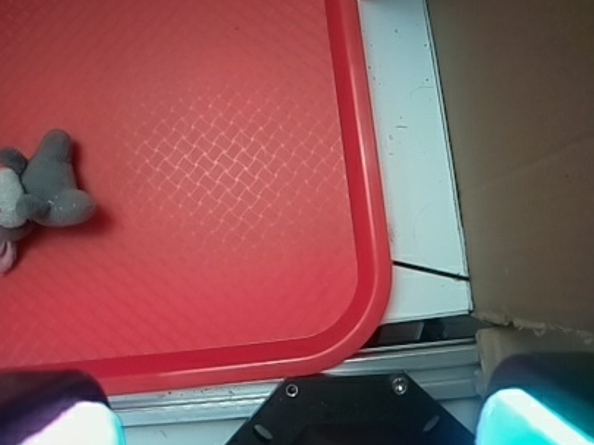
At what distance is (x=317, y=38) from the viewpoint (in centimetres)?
29.4

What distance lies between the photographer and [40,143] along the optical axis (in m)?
0.264

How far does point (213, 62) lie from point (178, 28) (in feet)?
0.104

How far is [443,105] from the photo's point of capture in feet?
0.948

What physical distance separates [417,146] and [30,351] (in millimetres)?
259

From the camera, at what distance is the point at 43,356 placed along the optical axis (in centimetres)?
27.4

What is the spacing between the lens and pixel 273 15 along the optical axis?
0.971 feet

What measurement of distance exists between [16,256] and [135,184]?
0.083 metres

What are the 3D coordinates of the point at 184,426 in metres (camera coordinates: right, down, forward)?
(-0.065, 0.118, 0.274)

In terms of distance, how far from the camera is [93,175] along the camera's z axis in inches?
11.21

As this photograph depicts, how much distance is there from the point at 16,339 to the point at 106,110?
0.146 metres

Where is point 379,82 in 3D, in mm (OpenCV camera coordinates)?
(50, -84, 293)

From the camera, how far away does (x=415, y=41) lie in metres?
0.296

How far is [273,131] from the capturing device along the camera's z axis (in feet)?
0.946

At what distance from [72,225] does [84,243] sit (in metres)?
0.027

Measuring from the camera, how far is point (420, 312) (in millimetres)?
280

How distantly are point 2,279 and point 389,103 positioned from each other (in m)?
0.255

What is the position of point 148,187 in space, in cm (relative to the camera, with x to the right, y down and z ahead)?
(-8.8, -2.1, 28.4)
